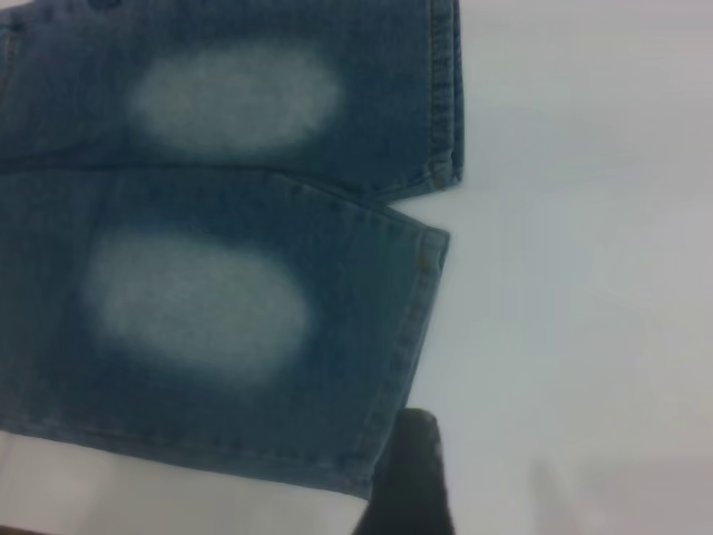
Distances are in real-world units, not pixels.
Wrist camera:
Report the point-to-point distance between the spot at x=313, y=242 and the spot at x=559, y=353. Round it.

Somewhere around 19 centimetres.

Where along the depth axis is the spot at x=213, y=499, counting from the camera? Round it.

It's about 48 centimetres away.

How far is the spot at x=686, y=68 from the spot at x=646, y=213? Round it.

It's about 12 centimetres.

